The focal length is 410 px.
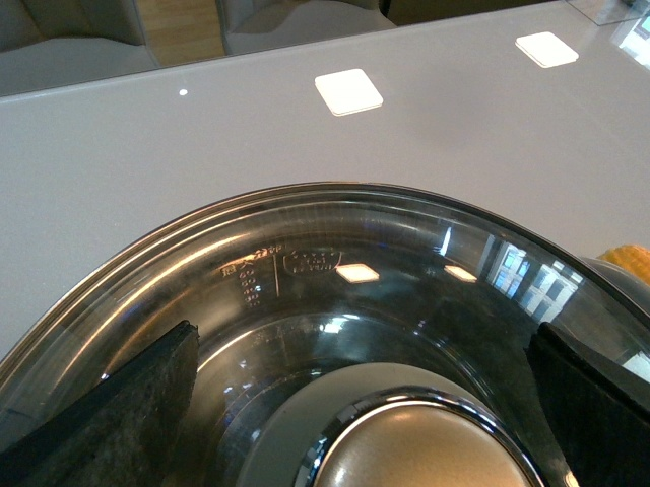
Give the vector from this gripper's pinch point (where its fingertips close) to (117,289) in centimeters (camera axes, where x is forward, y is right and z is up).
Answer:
(4.6, -8.4, 0.7)

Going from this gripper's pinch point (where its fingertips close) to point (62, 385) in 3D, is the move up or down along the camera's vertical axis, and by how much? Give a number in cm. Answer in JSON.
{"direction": "down", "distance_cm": 2.5}

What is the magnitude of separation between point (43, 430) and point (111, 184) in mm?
340

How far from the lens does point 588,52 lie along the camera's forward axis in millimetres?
534

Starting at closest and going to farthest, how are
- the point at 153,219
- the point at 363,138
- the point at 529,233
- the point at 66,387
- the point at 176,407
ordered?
the point at 176,407
the point at 66,387
the point at 529,233
the point at 153,219
the point at 363,138

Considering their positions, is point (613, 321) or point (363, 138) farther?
point (363, 138)

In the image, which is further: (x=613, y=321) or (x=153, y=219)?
(x=153, y=219)

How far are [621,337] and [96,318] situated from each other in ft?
0.630

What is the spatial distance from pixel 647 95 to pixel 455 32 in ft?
0.802

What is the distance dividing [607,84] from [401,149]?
30.5 cm

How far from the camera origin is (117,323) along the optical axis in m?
0.148

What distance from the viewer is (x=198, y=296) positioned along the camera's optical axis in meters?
0.169

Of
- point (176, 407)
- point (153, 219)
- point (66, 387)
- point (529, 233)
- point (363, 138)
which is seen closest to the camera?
point (176, 407)

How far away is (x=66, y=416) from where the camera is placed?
0.222 ft

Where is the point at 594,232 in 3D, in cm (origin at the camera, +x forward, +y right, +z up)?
(36.6, 24.7, 1.5)

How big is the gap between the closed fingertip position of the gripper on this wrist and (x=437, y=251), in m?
0.094

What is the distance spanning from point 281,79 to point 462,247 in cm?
35.2

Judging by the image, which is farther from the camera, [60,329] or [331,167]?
[331,167]

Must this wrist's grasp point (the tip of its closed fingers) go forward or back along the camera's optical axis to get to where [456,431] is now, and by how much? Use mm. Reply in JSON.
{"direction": "back", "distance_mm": 31}

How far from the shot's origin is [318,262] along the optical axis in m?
0.188

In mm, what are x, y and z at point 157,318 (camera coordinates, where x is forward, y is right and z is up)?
(159, -65, -27)

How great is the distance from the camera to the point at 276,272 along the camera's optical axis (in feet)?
0.607

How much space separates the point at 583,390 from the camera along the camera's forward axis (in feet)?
0.270

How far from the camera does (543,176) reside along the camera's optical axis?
40.2cm

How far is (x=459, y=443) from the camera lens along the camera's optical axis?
69 mm

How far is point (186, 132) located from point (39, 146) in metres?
0.135

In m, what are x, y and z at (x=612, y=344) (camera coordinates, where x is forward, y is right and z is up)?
(0.150, 0.108, -0.036)
